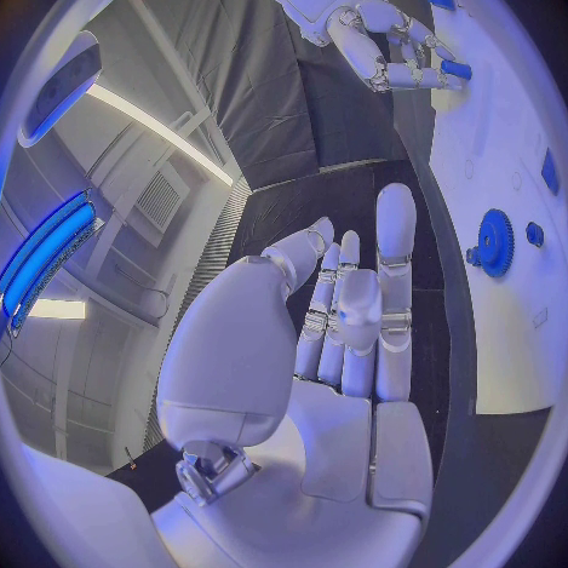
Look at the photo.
Please tell me the depth of the spot at pixel <390, 131> as seen from the camera.

76.0 centimeters

Depth estimate for the spot at pixel <382, 164>, please.

93.1 centimeters

camera to the spot at pixel <173, 296> distance pls

143.6 centimeters

Depth to the spot at pixel <297, 160>, please.

114.2 centimeters

Guess how far the spot at pixel <158, 189> is from the lens.

137.6 centimeters

What depth does the camera see the spot at pixel <328, 208> at?

99.0 centimeters

